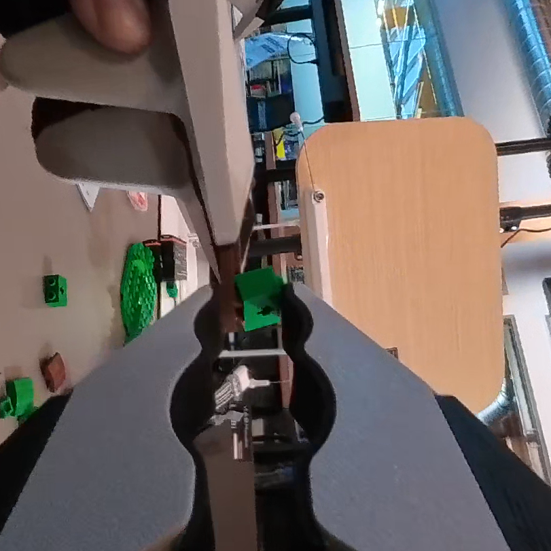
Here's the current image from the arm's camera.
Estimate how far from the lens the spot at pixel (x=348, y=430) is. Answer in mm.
86
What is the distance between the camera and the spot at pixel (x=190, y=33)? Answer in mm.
142
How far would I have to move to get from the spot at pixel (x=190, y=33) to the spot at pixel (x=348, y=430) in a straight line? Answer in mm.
106
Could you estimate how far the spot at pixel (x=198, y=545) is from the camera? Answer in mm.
70
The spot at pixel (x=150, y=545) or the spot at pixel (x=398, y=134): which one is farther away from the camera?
spot at pixel (x=398, y=134)
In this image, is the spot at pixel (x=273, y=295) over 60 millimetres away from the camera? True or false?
true
